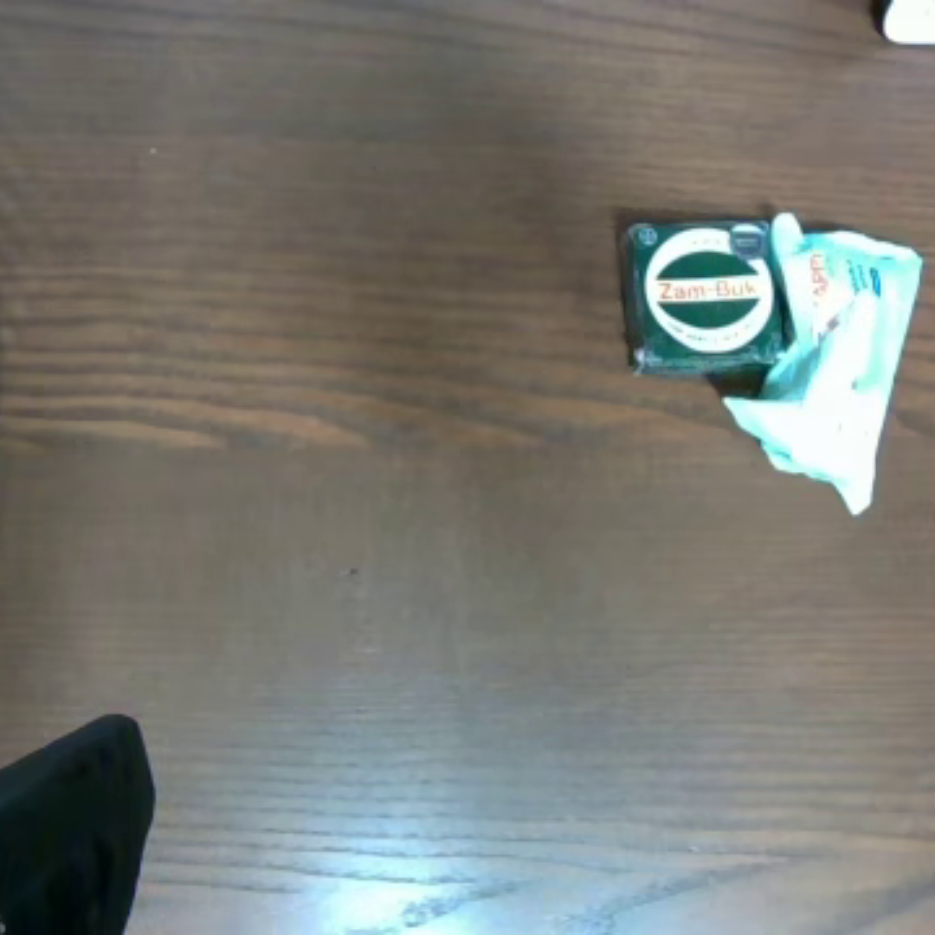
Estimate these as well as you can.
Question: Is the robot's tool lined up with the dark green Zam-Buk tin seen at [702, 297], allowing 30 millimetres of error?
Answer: No

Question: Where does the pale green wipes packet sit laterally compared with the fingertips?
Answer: Right by 110 millimetres

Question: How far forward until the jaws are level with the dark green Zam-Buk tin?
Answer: 286 millimetres

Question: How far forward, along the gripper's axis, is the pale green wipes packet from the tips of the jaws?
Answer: 250 millimetres

